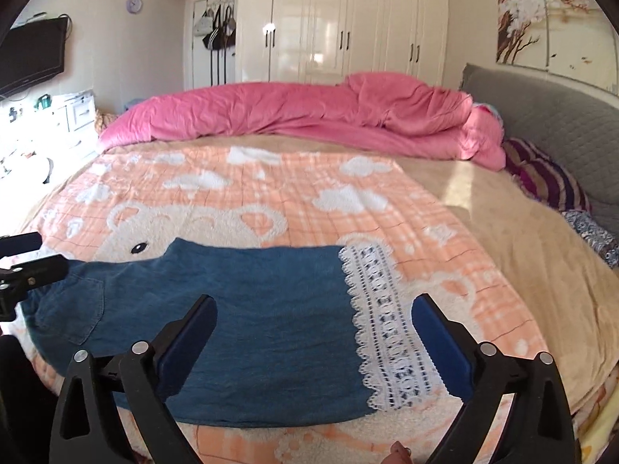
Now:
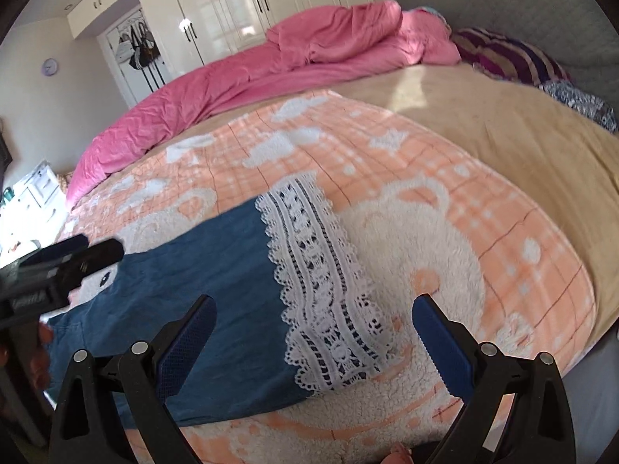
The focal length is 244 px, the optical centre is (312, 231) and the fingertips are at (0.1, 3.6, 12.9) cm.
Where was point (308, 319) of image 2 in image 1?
[381, 358]
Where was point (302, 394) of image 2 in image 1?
[367, 411]
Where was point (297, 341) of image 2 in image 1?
[374, 372]
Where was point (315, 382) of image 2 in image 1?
[382, 403]
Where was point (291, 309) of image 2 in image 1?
[364, 348]
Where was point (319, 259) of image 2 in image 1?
[390, 316]
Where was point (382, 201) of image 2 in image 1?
[431, 284]
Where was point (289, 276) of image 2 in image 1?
[365, 322]
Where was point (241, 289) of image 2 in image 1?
[320, 321]
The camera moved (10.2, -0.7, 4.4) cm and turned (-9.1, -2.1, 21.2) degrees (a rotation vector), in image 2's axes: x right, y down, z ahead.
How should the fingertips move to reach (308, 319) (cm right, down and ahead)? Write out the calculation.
In image 1: (381, 358)
Lens distortion: too large to triangulate
Depth ≈ 16.6 cm
Right of the camera ≈ -0.3 cm
Down from the camera ≈ 6.3 cm
From the fingertips = (right, down, depth) - fingertips = (-0.3, 6.3, 16.6) - (0.1, 3.6, 12.9) = (-0.4, 2.7, 3.7) cm
Would closing now pinch that exact spot? no
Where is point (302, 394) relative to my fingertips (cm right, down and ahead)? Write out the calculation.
In image 1: (367, 411)
Lens distortion: too large to triangulate
Depth ≈ 13.1 cm
Right of the camera ≈ -0.6 cm
Down from the camera ≈ 10.4 cm
From the fingertips = (right, down, depth) - fingertips = (-0.6, 10.4, 13.1) - (0.1, 3.6, 12.9) = (-0.7, 6.8, 0.2) cm
Would closing now pinch that exact spot? no
